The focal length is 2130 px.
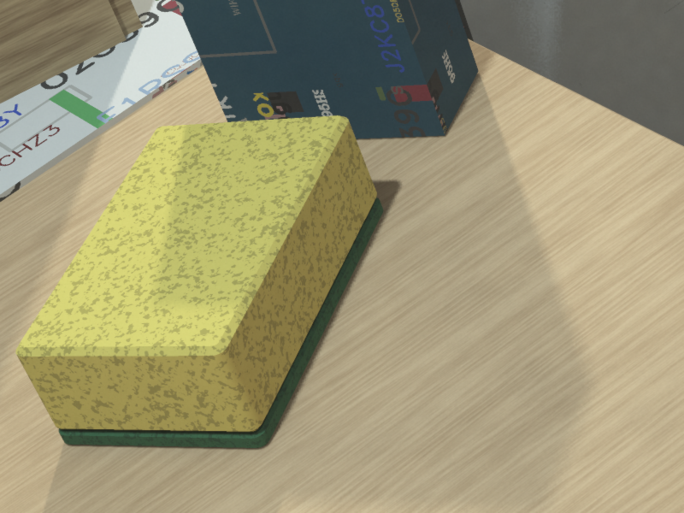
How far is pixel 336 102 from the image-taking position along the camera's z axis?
747mm

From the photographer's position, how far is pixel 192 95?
0.817 m

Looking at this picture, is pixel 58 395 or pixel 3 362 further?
pixel 3 362

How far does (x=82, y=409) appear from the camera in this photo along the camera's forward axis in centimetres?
65.6

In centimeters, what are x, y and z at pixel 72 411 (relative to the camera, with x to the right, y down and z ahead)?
(-8.4, 4.8, 65.8)

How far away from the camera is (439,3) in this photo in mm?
735

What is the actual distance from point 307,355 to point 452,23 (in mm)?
148

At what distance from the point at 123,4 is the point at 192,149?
0.171 m

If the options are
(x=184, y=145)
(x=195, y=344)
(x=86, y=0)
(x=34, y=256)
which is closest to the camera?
(x=195, y=344)

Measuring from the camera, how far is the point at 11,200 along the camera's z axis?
799 mm

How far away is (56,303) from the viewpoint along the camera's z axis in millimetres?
661

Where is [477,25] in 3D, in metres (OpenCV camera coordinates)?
(0.105, -0.179, 1.647)

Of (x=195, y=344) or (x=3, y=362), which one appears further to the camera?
(x=3, y=362)

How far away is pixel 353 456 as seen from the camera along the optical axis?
62.4cm

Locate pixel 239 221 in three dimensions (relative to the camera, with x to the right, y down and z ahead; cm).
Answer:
(-3.2, -1.1, 66.4)

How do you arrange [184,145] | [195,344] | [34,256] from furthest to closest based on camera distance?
[34,256] → [184,145] → [195,344]

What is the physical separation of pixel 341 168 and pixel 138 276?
0.077m

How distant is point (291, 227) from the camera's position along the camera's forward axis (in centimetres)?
65.6

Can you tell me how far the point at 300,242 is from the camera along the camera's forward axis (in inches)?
26.03

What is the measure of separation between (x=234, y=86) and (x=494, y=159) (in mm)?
102

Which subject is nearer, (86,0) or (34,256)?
(34,256)

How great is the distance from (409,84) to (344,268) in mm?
78

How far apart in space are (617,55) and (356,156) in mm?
812
